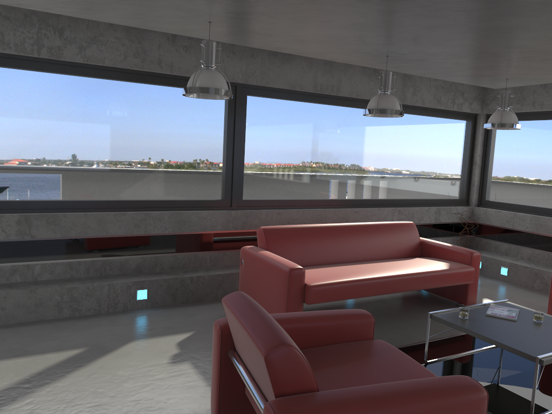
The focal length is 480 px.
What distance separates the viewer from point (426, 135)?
728 cm

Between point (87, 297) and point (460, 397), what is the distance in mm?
3696

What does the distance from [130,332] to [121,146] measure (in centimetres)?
197

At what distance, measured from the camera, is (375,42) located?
4.03 meters

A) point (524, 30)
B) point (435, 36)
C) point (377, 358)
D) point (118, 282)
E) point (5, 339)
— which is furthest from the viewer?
point (118, 282)

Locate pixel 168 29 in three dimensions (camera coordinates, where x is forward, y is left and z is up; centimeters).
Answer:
(395, 89, 147)

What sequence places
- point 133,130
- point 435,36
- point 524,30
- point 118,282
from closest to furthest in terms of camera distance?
1. point 524,30
2. point 435,36
3. point 118,282
4. point 133,130

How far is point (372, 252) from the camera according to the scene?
5.65 metres

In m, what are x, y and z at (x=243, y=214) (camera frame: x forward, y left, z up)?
(5.75, 0.39, -0.09)

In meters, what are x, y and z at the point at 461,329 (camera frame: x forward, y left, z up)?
(3.66, -1.42, -0.93)

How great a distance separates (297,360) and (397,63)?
3.75 m

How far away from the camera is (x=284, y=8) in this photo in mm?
3217

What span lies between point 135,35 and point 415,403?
437 cm

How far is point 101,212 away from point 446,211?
5.12 metres

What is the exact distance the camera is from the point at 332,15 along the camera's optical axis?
3323mm

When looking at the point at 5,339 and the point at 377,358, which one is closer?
the point at 377,358

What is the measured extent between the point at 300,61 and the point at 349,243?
2308 mm

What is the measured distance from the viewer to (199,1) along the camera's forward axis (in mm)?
3171

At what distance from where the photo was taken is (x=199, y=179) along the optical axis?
558 cm

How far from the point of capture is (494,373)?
12.6 ft

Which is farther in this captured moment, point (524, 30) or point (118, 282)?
point (118, 282)

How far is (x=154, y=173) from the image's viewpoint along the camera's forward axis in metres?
5.32

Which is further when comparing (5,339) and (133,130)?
(133,130)
